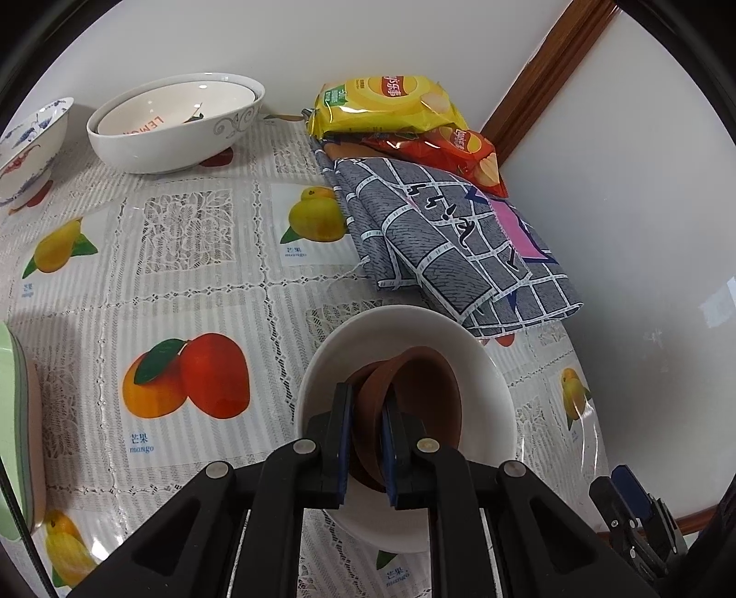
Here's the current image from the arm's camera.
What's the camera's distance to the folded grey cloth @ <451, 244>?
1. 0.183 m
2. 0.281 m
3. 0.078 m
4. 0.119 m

1

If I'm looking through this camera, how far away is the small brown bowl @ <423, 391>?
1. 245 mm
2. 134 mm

2

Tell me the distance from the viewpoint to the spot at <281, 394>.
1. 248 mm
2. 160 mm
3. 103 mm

2

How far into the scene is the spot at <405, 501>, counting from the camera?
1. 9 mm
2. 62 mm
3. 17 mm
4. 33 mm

2

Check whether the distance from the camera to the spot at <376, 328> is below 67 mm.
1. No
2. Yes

1

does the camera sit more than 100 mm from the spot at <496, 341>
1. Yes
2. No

1

